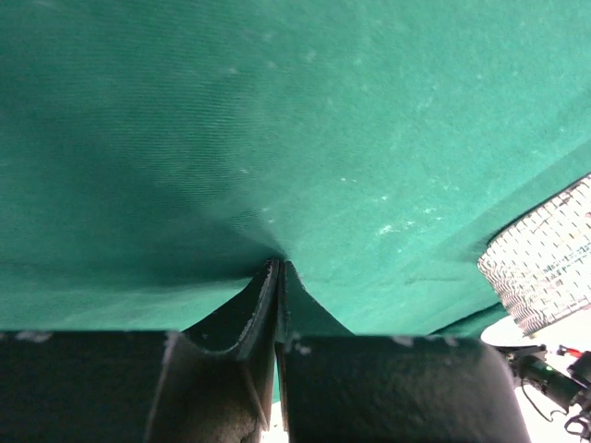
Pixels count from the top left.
[request] How far does the camera sit from the spot at (64, 211)?
[reply] 82mm.
[request] Nearer to camera: the spot at (292, 214), or the spot at (373, 105)?
[reply] The spot at (373, 105).
[request] Distance, the spot at (64, 211) to the spot at (98, 121)?
[reply] 27mm.
[request] Along the viewing direction, how far away is the spot at (98, 121)?
[reply] 68mm.
[request] Give me the depth of the spot at (308, 280).
[reply] 176mm.
